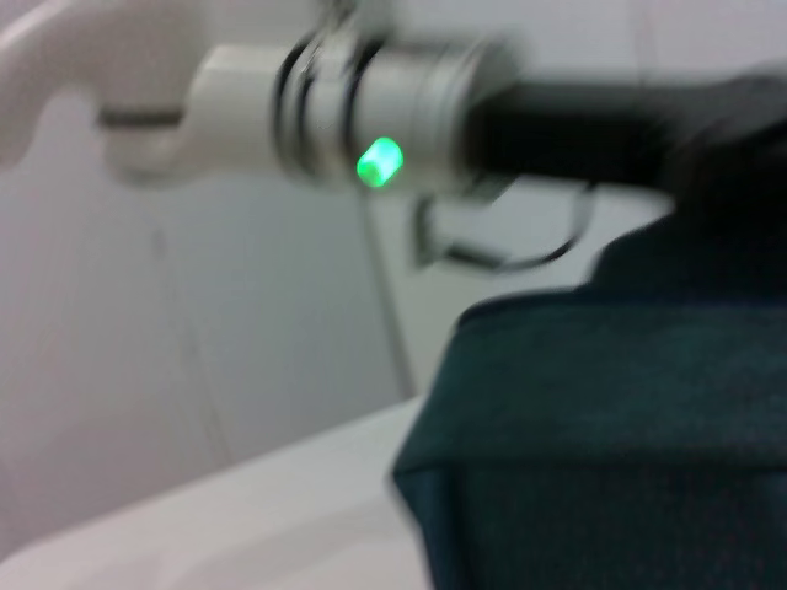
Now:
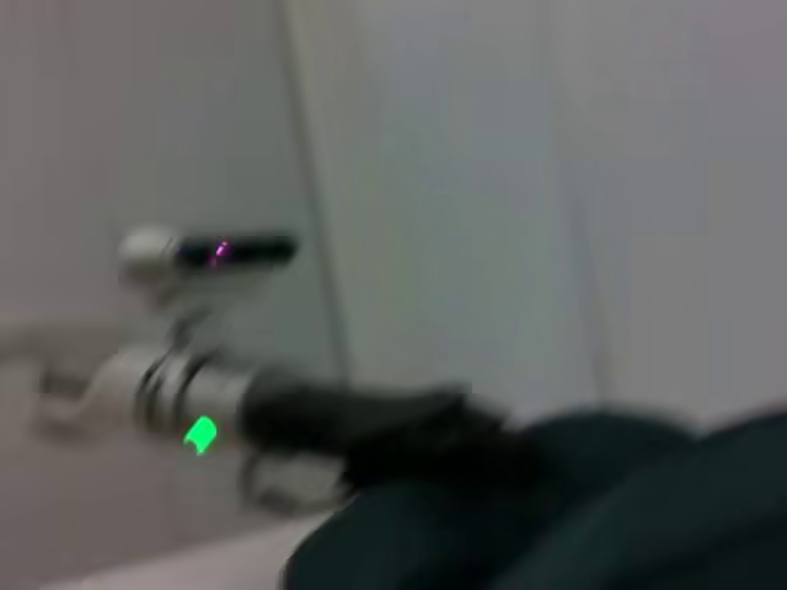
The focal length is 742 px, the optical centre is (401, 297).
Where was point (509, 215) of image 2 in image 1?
[560, 39]
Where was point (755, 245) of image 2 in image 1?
out of view
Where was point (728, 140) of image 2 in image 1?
out of view
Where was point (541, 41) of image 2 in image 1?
out of view
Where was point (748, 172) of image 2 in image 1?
out of view
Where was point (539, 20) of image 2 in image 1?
out of view
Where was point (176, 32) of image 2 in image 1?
out of view
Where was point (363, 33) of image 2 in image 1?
out of view
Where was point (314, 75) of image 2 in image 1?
out of view
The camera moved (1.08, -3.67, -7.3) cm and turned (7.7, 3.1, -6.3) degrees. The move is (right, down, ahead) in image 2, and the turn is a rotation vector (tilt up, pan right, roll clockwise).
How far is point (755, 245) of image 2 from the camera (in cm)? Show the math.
Match in image 1: out of view, so can't triangulate
Depth ≈ 48.6 cm
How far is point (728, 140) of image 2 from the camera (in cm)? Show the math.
Match in image 1: out of view, so can't triangulate
Depth ≈ 48.8 cm
